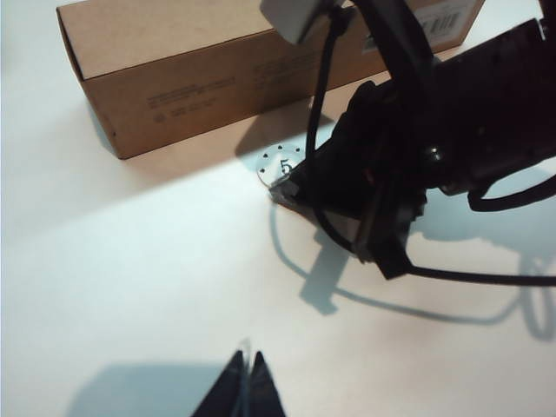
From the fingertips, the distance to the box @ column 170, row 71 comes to eighteen centimetres.
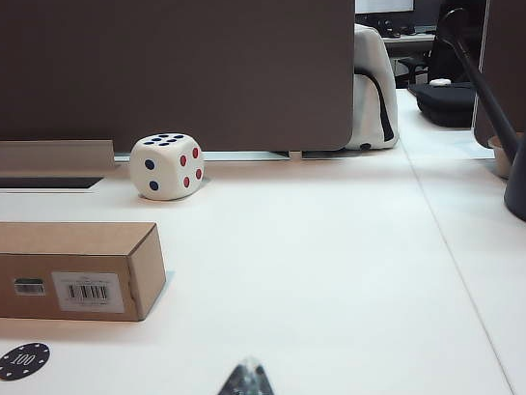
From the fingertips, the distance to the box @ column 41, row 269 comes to thirty-five centimetres.
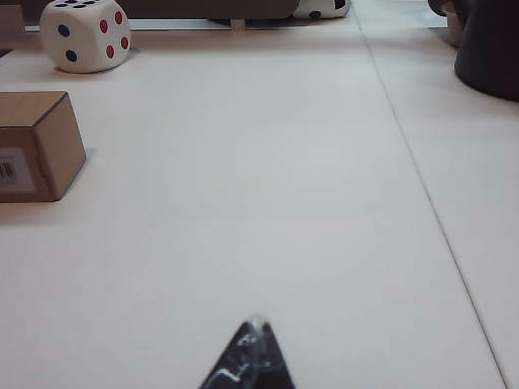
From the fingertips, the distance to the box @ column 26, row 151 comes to thirty-one centimetres.
